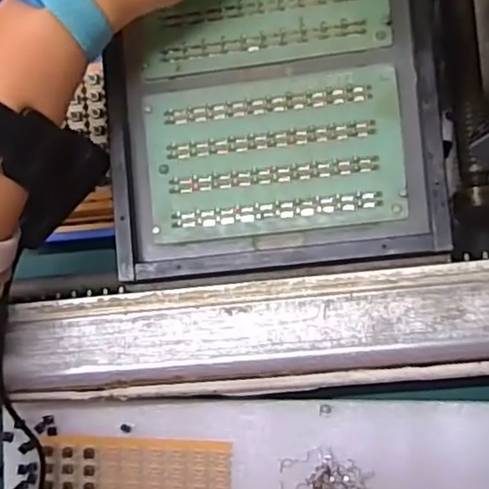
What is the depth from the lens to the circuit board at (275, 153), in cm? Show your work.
Edge pixels: (147, 170), (402, 141)
True span parallel to the image plane: about 14.0 cm
Apparent span = sqrt((402 - 147)^2 + (170 - 141)^2) = 257 px
Focal length: about 650 px
Distance from the camera = focal length * true span / apparent span = 650 * 14.0 / 257 = 35.4 cm
